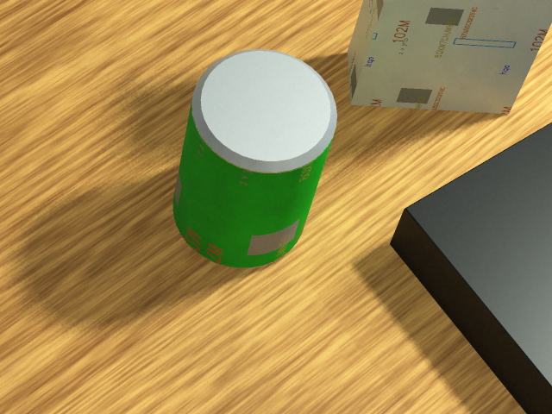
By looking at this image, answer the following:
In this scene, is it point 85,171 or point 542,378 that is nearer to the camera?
point 542,378

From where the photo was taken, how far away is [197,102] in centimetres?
90.2

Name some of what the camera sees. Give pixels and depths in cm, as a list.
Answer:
- can (252, 157): 88.9 cm

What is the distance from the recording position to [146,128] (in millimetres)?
1019

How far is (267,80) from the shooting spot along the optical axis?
91.3cm

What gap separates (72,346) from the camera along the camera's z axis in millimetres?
945

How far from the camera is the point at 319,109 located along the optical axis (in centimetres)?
90.9

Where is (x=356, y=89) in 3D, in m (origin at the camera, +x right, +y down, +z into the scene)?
(0.046, -0.067, 1.032)

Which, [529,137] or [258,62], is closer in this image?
[258,62]

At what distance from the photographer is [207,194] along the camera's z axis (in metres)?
0.93

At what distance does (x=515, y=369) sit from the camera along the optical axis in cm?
95.0

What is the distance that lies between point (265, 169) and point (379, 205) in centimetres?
14.2

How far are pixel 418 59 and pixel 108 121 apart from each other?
17.8cm

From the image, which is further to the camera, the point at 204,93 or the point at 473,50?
the point at 473,50

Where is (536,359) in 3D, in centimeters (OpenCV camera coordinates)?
(13.5, 7.9, 93.4)

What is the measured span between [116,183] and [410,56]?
0.18m

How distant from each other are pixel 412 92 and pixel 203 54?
12.4cm

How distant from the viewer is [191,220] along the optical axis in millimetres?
960
